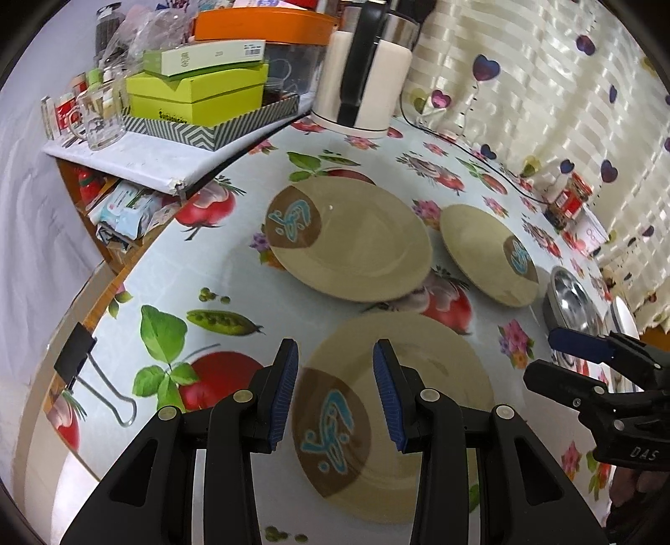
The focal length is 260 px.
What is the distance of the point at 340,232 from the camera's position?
22.6 cm

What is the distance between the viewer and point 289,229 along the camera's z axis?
0.206m

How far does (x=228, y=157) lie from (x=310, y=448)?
34.6 cm

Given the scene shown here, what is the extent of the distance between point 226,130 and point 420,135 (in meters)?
0.398

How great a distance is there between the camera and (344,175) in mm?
295

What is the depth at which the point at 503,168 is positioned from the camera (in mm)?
502

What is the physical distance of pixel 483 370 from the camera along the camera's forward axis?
0.548 feet

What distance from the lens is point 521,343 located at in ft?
0.675

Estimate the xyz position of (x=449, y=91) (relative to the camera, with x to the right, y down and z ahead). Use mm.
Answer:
(266, -435, 426)

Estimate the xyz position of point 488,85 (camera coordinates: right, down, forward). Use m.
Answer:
(0.321, -0.404, 0.341)

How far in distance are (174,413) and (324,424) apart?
0.094m

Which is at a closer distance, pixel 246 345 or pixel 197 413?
pixel 197 413

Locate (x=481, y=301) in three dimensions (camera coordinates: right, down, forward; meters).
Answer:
(0.148, 0.020, 0.225)

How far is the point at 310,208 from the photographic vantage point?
23.1 cm

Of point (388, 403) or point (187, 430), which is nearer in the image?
point (187, 430)

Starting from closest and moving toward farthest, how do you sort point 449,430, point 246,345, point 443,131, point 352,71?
point 449,430 < point 246,345 < point 352,71 < point 443,131

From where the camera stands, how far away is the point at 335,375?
154mm

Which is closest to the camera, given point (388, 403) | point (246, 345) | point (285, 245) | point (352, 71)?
point (388, 403)

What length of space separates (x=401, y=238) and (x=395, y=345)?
10.5cm

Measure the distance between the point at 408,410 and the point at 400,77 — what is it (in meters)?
0.448

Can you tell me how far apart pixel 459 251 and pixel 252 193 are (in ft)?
0.728

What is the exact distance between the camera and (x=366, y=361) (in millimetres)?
165

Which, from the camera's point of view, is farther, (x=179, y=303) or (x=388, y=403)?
(x=179, y=303)
